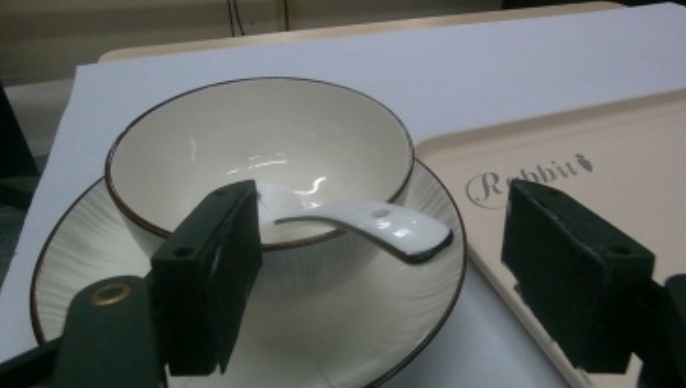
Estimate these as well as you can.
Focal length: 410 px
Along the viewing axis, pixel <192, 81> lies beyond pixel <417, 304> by 0.193m.
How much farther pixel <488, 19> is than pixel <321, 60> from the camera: 0.176m.
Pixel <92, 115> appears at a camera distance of 0.318m.
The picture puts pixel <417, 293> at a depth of 0.175m.
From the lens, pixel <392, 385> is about 0.161m away.
